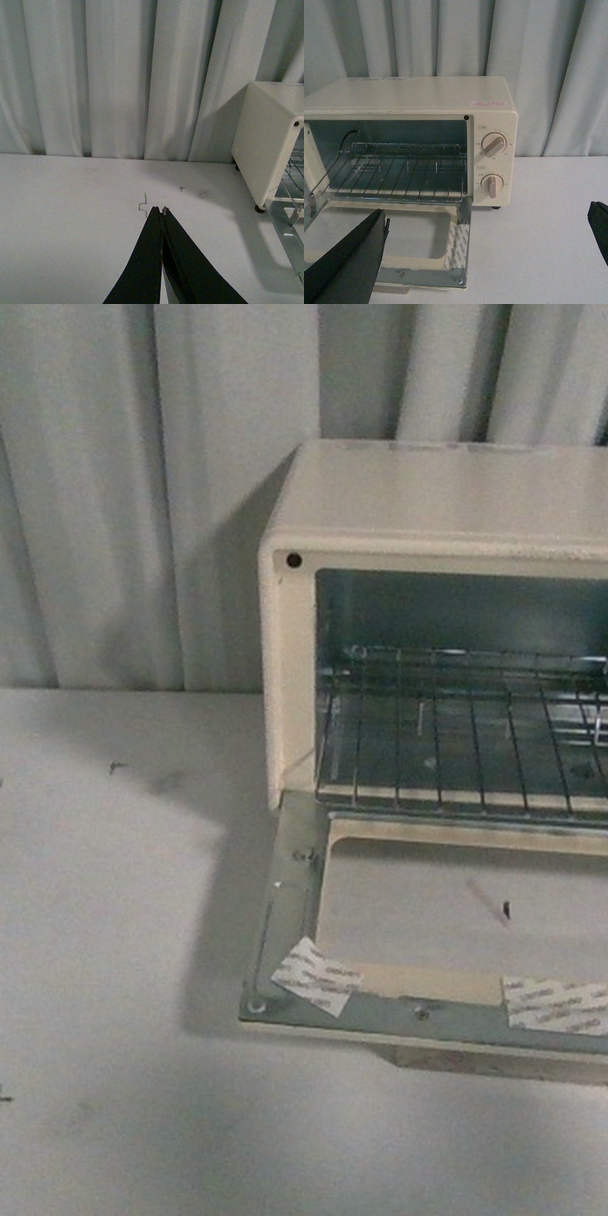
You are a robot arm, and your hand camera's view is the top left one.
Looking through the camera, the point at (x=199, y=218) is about 47.4 centimetres away.
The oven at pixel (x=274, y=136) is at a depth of 43.3 centimetres.
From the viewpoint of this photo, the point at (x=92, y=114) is 56.5 centimetres away.
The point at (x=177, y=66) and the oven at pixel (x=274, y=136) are 22.5 centimetres apart.
